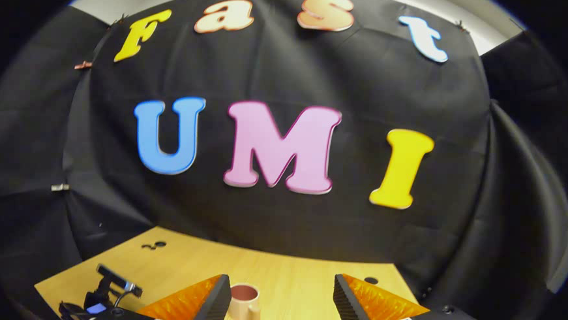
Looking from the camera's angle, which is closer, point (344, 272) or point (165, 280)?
point (165, 280)

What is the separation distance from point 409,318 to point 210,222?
0.801 meters

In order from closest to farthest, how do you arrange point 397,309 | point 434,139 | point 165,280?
point 397,309 → point 165,280 → point 434,139

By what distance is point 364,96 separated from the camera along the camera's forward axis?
1.992 ft

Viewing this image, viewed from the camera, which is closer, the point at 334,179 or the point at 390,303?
the point at 390,303

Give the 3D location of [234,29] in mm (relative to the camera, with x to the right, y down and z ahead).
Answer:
(-175, -554, 610)

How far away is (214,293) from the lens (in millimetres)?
95

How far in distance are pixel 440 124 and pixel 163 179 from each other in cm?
105.6

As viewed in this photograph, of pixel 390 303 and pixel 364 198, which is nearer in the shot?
pixel 390 303

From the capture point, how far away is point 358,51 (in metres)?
0.593

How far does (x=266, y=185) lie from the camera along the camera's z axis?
67.2cm

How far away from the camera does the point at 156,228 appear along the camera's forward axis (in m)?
0.835

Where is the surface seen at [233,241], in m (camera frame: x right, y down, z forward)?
(-0.202, 0.366, 0.756)

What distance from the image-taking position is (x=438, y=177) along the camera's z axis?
59.3cm

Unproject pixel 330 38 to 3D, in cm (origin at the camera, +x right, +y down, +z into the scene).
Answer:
(15.9, -49.0, 60.3)

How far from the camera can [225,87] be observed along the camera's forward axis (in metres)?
0.649

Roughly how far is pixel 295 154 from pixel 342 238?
0.378 meters

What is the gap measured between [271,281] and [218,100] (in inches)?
27.24

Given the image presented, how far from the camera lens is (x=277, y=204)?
0.682 metres

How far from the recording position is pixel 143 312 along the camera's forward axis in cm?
6.0

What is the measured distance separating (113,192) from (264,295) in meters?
0.845

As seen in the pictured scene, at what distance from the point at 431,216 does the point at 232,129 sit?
79.4 centimetres

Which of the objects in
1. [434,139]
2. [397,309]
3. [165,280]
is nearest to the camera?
[397,309]
